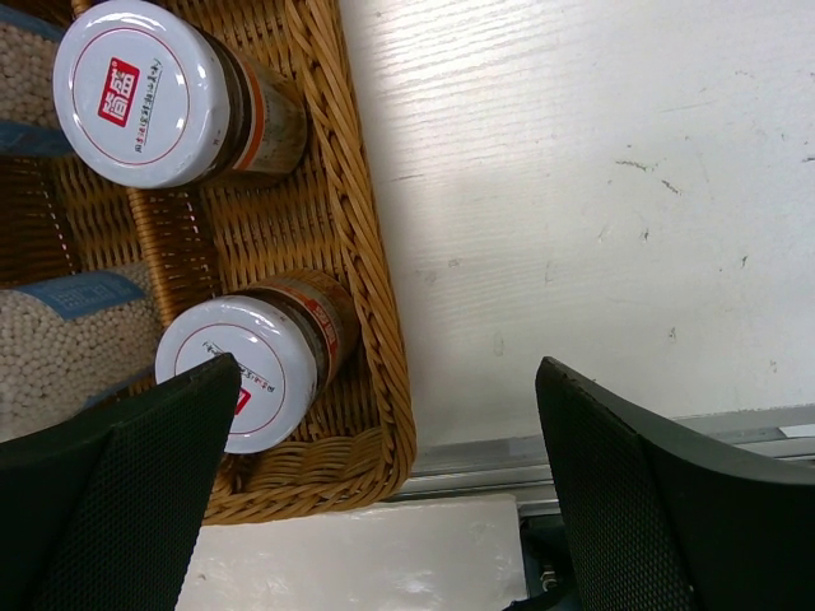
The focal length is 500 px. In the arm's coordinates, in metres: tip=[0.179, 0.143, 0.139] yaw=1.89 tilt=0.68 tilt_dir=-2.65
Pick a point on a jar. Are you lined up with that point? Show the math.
Jar: at (162, 108)
Spot straight below the gripper: (430, 292)
Offset right in the image ≈ -0.082 m
Offset up in the image ≈ 0.080 m
Image right, in the arm's axes = (cos(yaw), sin(yaw)) = (cos(1.89), sin(1.89)) = (-0.314, 0.949)
Image up, in the arm's axes = (-sin(yaw), cos(yaw)) = (-0.949, -0.314)
Move = offset right · image right + offset up · image up = -0.082 · (-0.314, 0.949) + 0.080 · (-0.949, -0.314) = (-0.050, -0.103) m
Goal = tip + move = (0.179, 0.143) + (-0.050, -0.103) = (0.129, 0.040) m
Length of the move = √((-0.050)² + (-0.103)²) = 0.114 m
Lined up (within 0.02 m)? 0.114 ≥ 0.02, so no
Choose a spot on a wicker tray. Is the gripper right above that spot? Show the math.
Wicker tray: at (208, 241)
Spot straight below the gripper: (430, 292)
Offset right in the image ≈ -0.121 m
Offset up in the image ≈ 0.027 m
Image right, in the arm's axes = (cos(yaw), sin(yaw)) = (cos(1.89), sin(1.89)) = (-0.314, 0.949)
Image up, in the arm's axes = (-sin(yaw), cos(yaw)) = (-0.949, -0.314)
Move = offset right · image right + offset up · image up = -0.121 · (-0.314, 0.949) + 0.027 · (-0.949, -0.314) = (0.012, -0.123) m
Goal = tip + move = (0.179, 0.143) + (0.012, -0.123) = (0.191, 0.020) m
Length of the move = √(0.012² + (-0.123)²) = 0.124 m
Lined up (within 0.02 m)? 0.124 ≥ 0.02, so no
